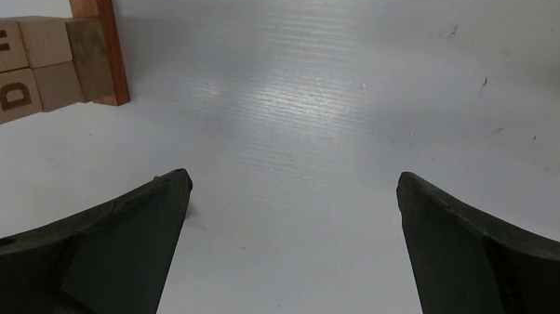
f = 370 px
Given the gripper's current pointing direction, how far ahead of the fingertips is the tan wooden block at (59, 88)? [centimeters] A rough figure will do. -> Around 10 centimetres.
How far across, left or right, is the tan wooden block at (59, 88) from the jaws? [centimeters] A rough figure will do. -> Left: 17 centimetres.
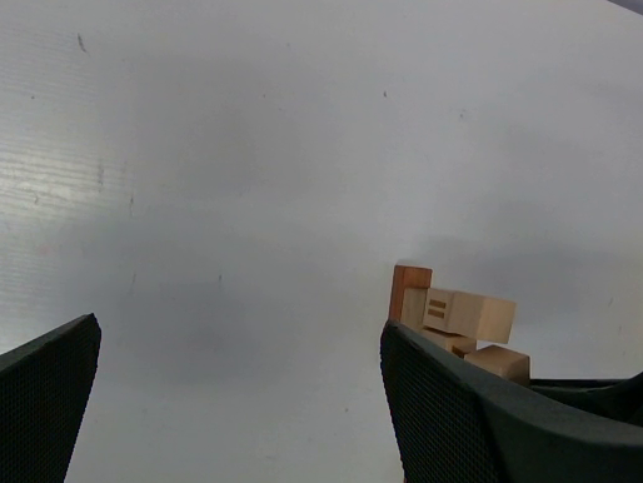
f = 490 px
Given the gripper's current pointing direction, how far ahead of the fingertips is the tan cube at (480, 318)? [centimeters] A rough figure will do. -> Around 10 centimetres.
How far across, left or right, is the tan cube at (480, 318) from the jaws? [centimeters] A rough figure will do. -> Right: 16 centimetres.
